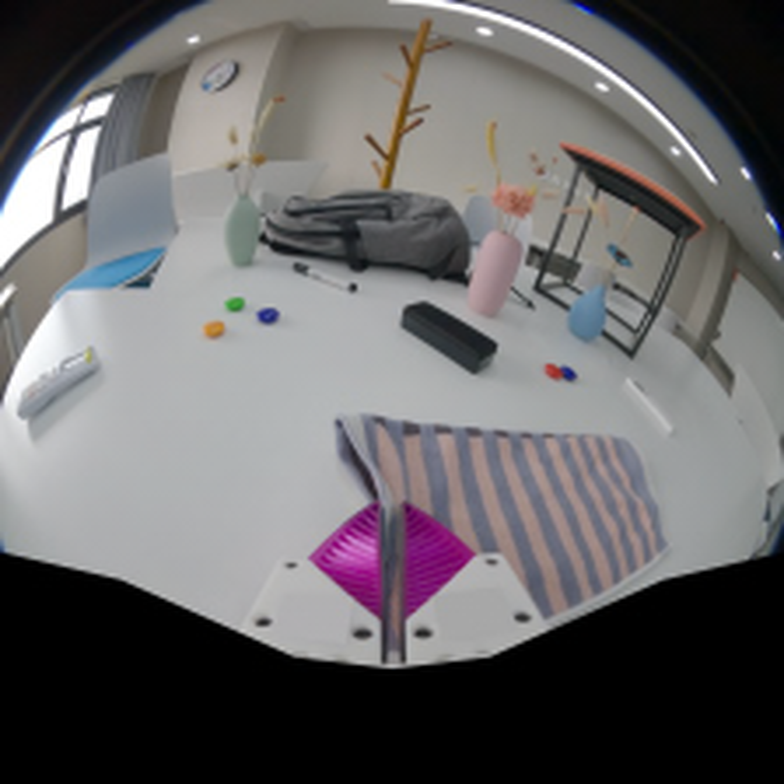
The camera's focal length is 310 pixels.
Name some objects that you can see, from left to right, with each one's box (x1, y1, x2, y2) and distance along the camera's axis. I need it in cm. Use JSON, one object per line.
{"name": "small colored disc", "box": [203, 322, 224, 340], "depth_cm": 32.2}
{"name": "green vase", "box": [224, 196, 259, 266], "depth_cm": 44.8}
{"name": "gray backpack", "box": [262, 189, 469, 280], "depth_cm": 53.3}
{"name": "black rectangular case", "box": [402, 301, 497, 374], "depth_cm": 37.5}
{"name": "blue and white chair", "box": [462, 196, 532, 262], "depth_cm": 133.0}
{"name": "pink vase", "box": [469, 231, 522, 318], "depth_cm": 45.9}
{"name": "blue vase", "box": [567, 284, 606, 343], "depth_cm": 54.0}

